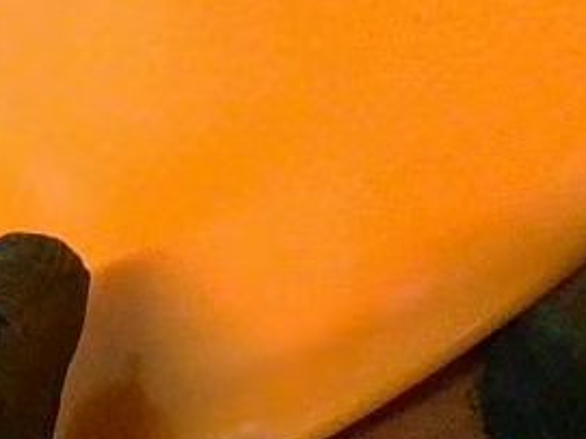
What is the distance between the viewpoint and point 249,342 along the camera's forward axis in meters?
0.103

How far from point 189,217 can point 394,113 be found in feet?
0.100

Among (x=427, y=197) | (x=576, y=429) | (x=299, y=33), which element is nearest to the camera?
(x=576, y=429)

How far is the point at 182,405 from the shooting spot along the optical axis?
101mm

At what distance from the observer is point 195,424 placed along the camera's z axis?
99mm

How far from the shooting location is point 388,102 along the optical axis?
0.383ft

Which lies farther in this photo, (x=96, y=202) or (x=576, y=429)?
(x=96, y=202)

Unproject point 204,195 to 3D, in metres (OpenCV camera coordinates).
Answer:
(-0.012, -0.003, 0.117)

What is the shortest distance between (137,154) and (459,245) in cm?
4.9

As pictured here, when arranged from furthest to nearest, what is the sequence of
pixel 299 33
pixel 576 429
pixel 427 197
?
pixel 299 33 > pixel 427 197 > pixel 576 429

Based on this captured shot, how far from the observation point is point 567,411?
0.268 feet

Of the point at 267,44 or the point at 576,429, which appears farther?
the point at 267,44

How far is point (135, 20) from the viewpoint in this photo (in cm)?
14.0

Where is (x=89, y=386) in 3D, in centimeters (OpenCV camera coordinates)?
(-2.5, 2.0, 10.6)

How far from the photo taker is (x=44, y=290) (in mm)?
87

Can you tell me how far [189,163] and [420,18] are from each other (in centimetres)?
3.8

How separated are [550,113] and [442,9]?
0.024 m

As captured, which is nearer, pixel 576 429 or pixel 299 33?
pixel 576 429

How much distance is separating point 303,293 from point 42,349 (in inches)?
1.31

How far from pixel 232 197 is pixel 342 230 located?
0.016 m

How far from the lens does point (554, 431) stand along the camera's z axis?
0.083m

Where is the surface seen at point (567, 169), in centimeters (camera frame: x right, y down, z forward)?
(3.1, -0.6, 10.3)

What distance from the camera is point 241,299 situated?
106 mm
